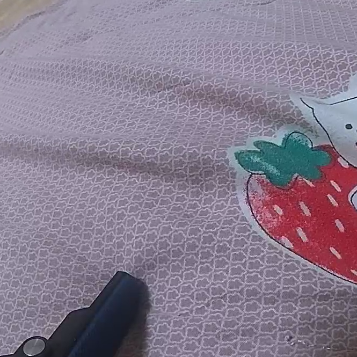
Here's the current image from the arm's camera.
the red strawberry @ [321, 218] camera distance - 9.2 centimetres
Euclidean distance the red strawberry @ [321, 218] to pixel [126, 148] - 7.9 centimetres
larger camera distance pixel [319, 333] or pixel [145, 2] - pixel [145, 2]
